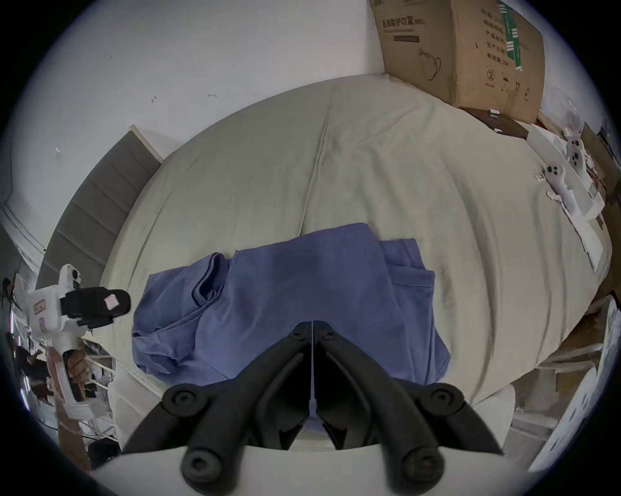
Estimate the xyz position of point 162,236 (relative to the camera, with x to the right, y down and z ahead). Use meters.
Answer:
(-0.363, -0.030, 0.356)

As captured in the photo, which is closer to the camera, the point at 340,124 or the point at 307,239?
the point at 307,239

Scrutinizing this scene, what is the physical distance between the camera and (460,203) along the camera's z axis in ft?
0.610

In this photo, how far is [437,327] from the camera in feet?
0.443

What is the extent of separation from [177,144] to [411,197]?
1354mm

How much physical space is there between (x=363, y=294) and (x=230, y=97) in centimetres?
113.5

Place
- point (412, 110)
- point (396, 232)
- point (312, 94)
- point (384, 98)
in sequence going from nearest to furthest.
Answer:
point (396, 232) → point (412, 110) → point (384, 98) → point (312, 94)

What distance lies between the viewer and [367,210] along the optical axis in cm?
22.1

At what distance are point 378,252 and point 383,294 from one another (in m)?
0.043

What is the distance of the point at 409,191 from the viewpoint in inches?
8.52

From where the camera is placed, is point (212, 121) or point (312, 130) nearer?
point (312, 130)

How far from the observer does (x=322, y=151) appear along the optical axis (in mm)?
310

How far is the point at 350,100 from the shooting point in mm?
426

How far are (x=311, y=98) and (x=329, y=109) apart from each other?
0.607 feet

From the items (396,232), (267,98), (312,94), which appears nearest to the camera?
(396,232)

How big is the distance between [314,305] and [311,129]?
0.383 meters

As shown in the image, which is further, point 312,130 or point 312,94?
point 312,94

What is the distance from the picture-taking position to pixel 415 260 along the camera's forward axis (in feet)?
0.547

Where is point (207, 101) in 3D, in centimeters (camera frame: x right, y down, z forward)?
(-57.2, -82.0, 70.1)

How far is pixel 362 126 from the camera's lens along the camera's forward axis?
1.066ft

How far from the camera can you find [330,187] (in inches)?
10.15

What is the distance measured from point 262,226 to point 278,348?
0.674 feet

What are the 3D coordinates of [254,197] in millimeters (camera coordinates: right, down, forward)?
(-96, -87, 298)
